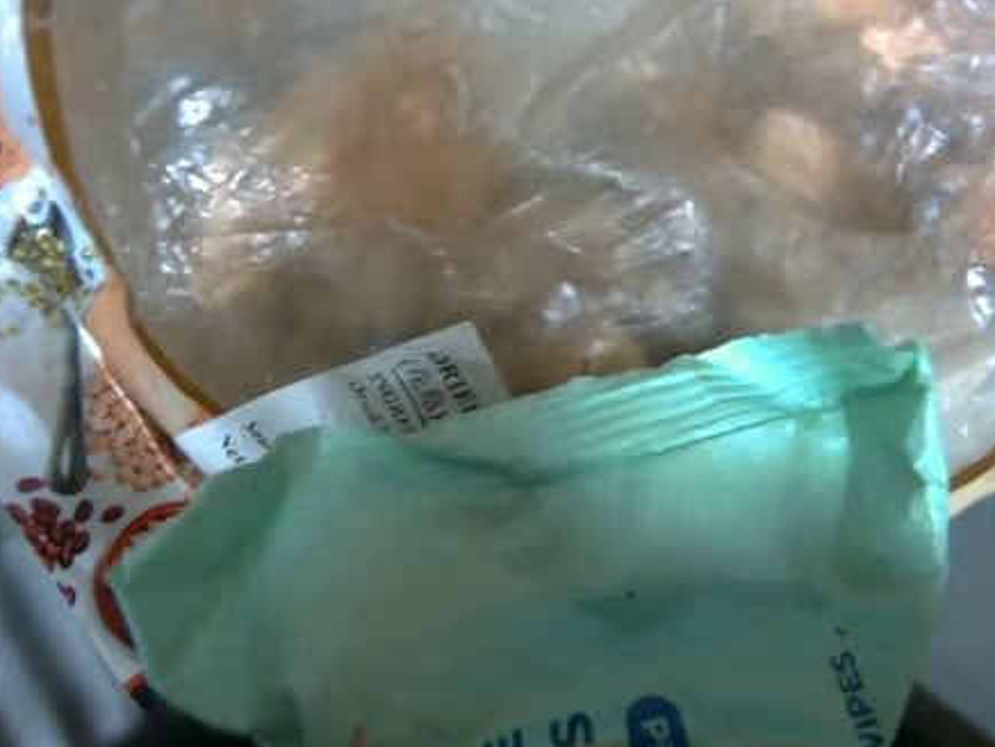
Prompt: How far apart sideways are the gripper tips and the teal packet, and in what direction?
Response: 0.3 cm right

